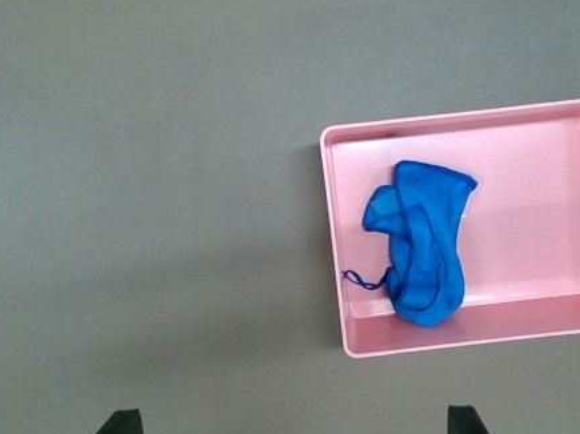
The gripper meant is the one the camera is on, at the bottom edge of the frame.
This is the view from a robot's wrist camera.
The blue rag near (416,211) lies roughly 445 millimetres from the fingertips.
